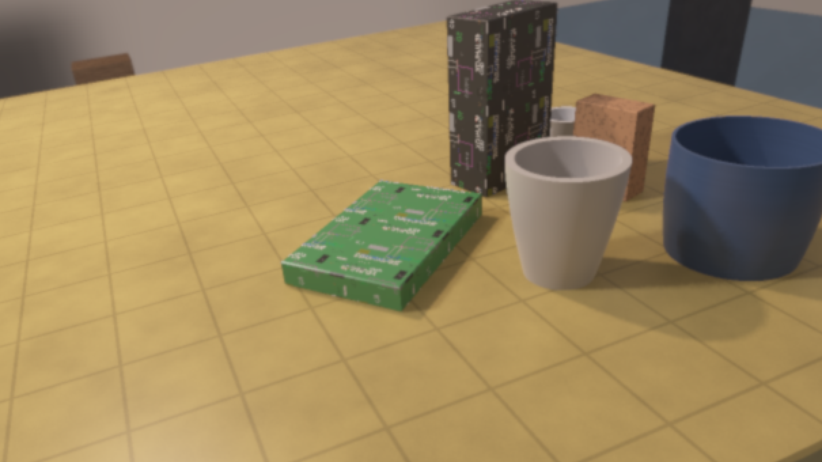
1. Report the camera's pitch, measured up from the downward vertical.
62°
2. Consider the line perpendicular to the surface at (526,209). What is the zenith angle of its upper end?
82°
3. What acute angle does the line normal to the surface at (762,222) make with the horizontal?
3°
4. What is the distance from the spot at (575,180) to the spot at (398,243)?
11.2 cm
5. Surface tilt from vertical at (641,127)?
1°
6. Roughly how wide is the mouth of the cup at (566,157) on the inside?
5.4 cm
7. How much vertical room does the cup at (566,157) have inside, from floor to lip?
6.5 cm
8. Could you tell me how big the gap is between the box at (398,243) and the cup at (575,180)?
4.1 cm
